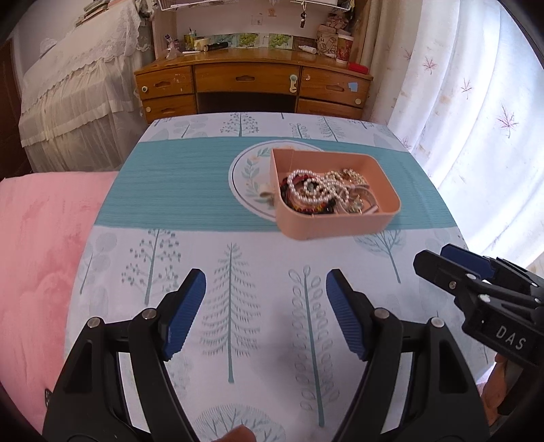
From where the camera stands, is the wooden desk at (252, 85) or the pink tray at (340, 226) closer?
the pink tray
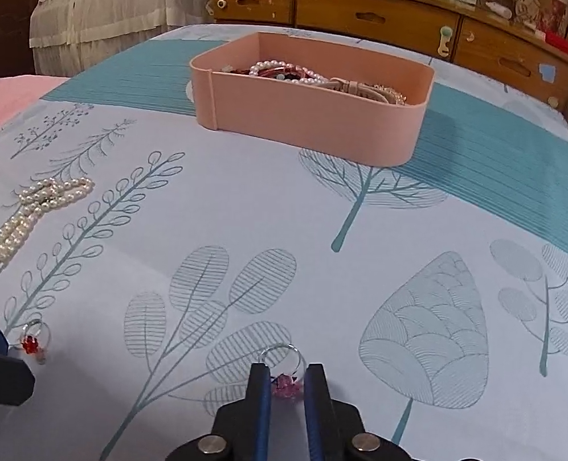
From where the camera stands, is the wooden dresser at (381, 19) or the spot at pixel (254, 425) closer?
the spot at pixel (254, 425)
